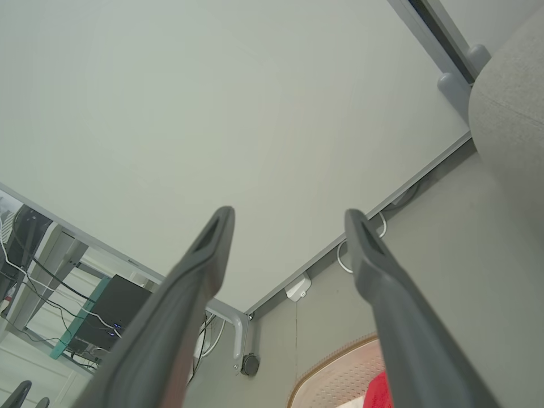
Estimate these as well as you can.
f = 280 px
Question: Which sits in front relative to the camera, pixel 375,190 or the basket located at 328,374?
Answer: basket located at 328,374

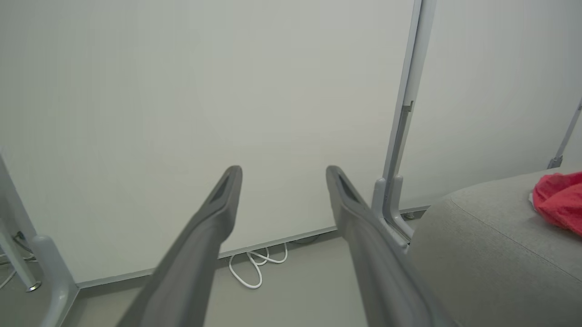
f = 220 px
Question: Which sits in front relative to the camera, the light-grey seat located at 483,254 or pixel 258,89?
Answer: light-grey seat located at 483,254

